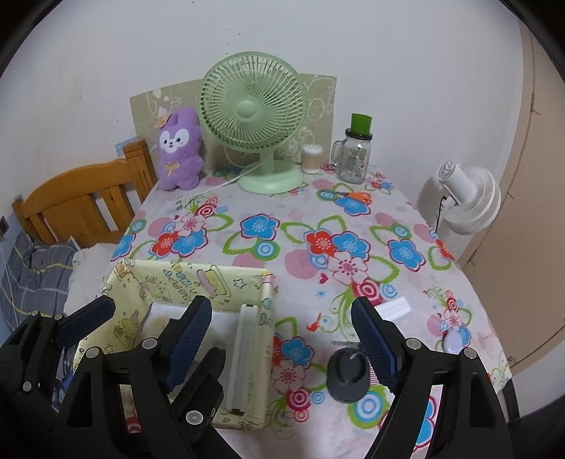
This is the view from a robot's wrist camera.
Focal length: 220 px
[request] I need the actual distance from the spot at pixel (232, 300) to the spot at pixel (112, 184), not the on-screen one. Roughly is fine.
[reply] The spot at pixel (112, 184) lies at a distance from the spot at pixel (232, 300) of about 64 cm.
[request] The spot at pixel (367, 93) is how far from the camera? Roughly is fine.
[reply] From the viewpoint of this photo, the spot at pixel (367, 93) is 50 cm away.
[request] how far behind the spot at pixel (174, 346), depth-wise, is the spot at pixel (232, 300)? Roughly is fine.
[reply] The depth gap between the spot at pixel (174, 346) and the farther spot at pixel (232, 300) is 17 cm.
